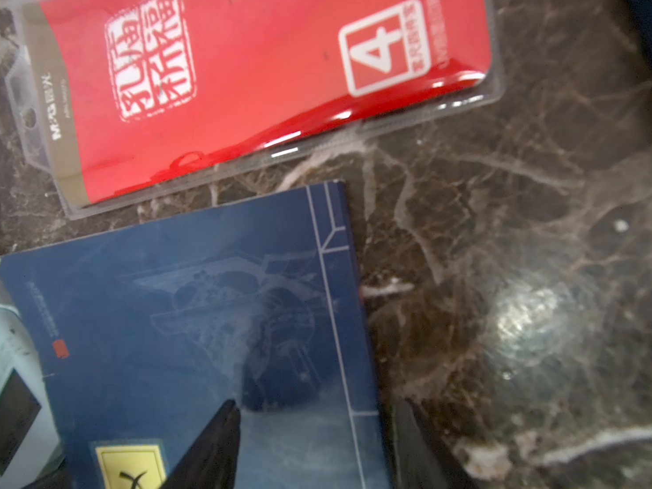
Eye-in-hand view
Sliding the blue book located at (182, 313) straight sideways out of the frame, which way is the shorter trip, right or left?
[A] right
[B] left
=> B
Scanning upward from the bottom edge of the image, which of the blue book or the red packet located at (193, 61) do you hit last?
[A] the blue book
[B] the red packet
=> B
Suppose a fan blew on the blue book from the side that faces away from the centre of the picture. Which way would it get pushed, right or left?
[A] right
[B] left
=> A
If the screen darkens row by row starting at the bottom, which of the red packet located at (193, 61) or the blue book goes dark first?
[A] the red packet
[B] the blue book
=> B
